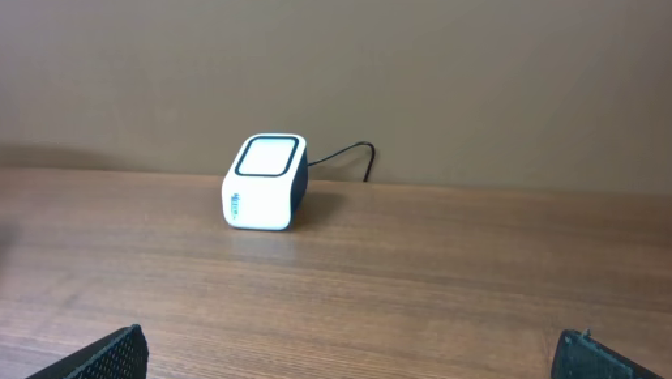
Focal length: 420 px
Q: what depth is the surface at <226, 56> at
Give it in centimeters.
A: I'd say 62.1 cm.
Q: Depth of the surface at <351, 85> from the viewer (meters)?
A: It's 0.593 m away.
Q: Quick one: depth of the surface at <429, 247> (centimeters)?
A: Somewhere near 47.0 cm.
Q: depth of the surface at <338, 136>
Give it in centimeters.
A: Estimated at 63.0 cm.
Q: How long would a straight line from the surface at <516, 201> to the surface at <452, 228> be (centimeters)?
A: ~11.5 cm
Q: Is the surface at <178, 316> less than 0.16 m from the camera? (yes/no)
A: no
